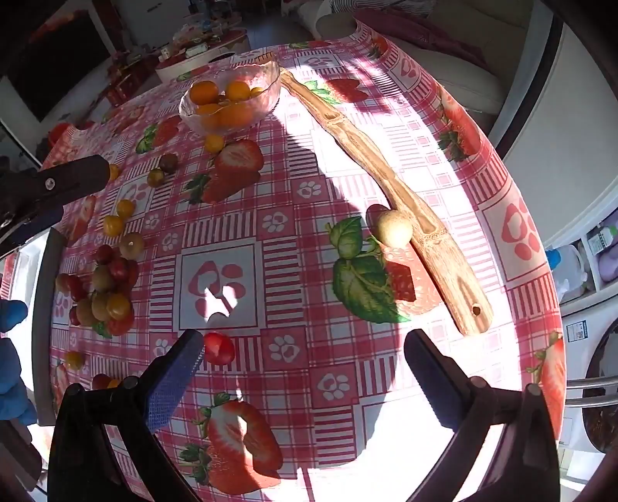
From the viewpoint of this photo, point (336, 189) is 7.5 inches away.
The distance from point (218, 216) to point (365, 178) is 5.1 inches.
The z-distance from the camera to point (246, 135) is 9.2 inches.
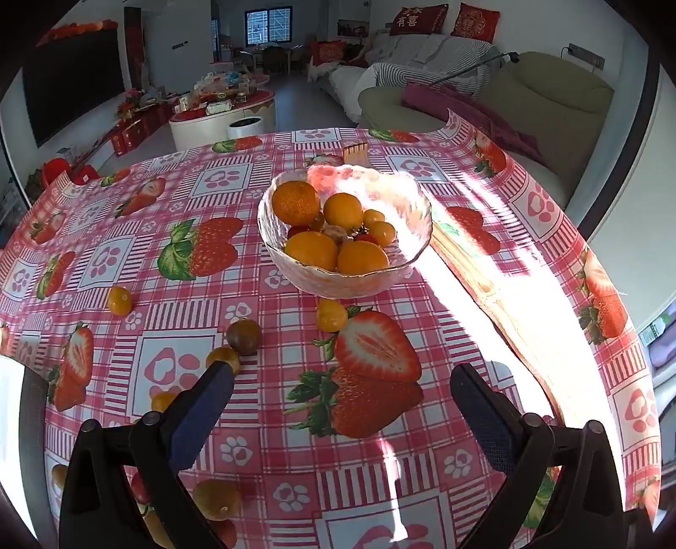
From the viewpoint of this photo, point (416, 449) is 5.0 inches away.
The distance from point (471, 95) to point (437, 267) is 56.9 inches.
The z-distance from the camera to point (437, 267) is 8.3 inches.
